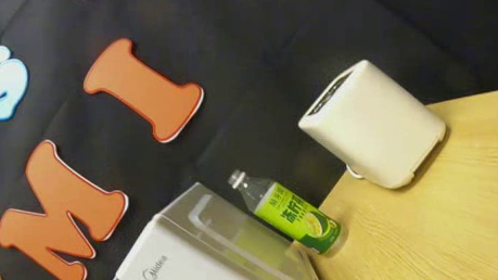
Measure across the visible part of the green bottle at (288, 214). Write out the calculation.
Physical size ≈ 18.8 cm
Endpoints: (232, 177), (334, 244)
Apparent size = √((334 − 232)² + (244 − 177)²) = 122 px
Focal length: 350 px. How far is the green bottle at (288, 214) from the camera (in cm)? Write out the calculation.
Depth = focal length × physical size ÷ apparent size = 350 × 18.8 ÷ 122 = 53.9 cm
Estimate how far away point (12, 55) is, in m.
0.670
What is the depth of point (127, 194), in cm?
72.5
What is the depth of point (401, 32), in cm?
72.1
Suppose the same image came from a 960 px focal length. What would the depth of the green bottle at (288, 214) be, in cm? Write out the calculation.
Depth = focal length × physical size ÷ apparent size = 960 × 18.8 ÷ 122 = 147.9 cm
